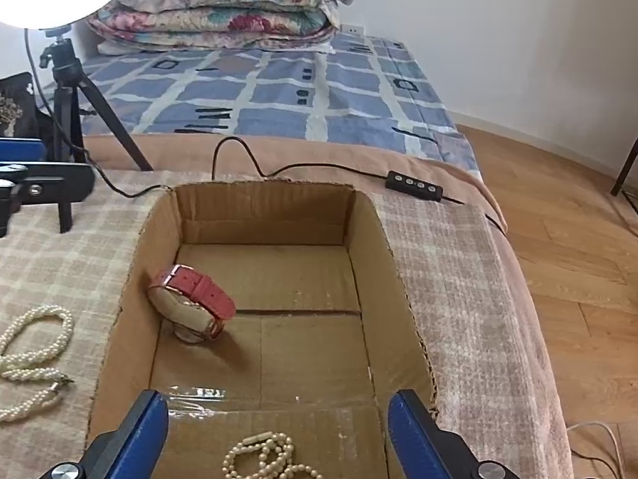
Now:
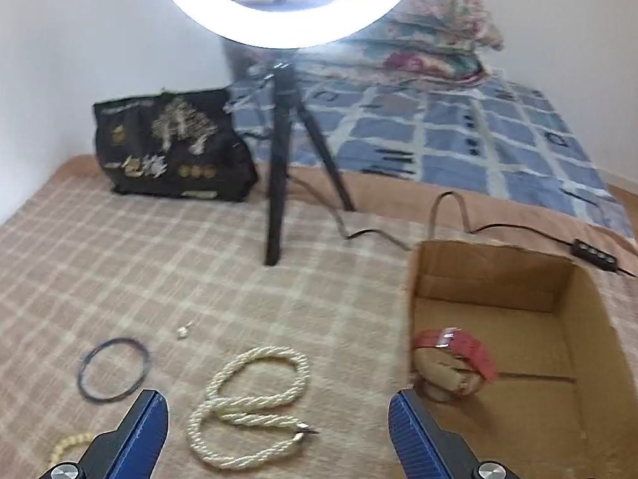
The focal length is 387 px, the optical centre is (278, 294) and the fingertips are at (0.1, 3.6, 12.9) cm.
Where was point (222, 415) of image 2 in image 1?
[3, 373]
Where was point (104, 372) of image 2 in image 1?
out of view
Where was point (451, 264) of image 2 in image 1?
[212, 206]
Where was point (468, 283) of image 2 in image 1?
[236, 223]
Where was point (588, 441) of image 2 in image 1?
[374, 378]
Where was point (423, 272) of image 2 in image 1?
[186, 217]
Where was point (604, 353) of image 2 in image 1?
[383, 279]
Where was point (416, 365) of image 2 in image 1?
[158, 307]
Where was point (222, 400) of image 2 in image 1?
[0, 359]
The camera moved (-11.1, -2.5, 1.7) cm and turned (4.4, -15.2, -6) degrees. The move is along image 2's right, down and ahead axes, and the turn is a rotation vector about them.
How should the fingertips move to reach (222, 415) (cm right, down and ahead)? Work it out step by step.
In image 1: (3, 373)
Lens distortion: too large to triangulate
Depth ≈ 26.9 cm
Right of the camera ≈ -4.0 cm
Down from the camera ≈ 8.8 cm
From the fingertips = (right, down, depth) − fingertips = (-4.0, 8.8, 26.9) − (0.1, 3.6, 12.9) = (-4.1, 5.2, 14.0) cm
If I closed now, would that point be between the fingertips? no
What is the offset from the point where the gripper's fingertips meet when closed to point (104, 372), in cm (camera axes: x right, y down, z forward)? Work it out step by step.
In image 1: out of view, so can't triangulate
Depth ≈ 30.6 cm
Right of the camera ≈ -15.1 cm
Down from the camera ≈ 6.8 cm
From the fingertips = (right, down, depth) − fingertips = (-15.1, 6.8, 30.6) − (0.1, 3.6, 12.9) = (-15.2, 3.2, 17.7) cm
If I closed now, would that point be between the fingertips? no
